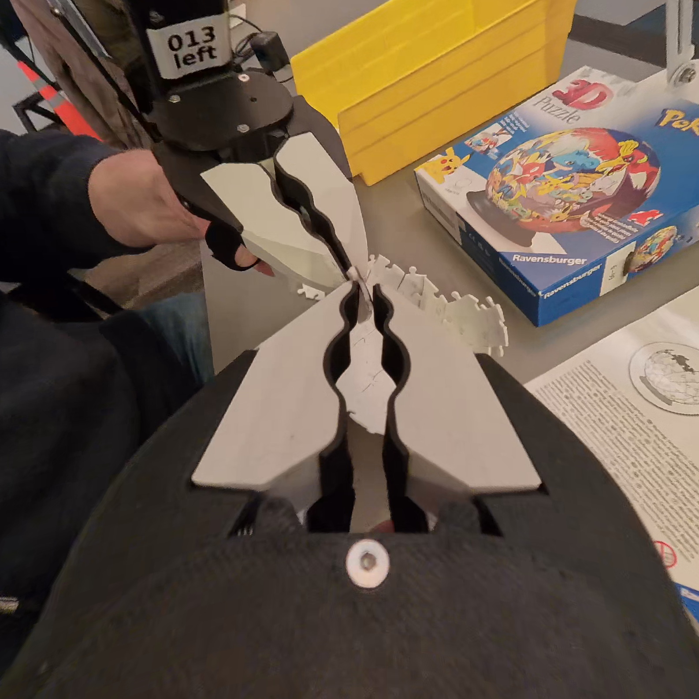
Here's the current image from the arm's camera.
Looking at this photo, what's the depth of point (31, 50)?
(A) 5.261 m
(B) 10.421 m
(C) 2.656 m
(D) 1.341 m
(C)
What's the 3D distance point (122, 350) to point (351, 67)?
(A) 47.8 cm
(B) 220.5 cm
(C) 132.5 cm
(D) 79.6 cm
(A)
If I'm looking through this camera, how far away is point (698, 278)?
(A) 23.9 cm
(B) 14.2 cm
(A)
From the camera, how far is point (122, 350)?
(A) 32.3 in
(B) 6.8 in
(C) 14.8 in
(C)
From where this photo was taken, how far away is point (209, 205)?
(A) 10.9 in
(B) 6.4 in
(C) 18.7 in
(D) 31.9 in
(B)
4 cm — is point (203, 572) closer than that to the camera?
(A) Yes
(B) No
(B)
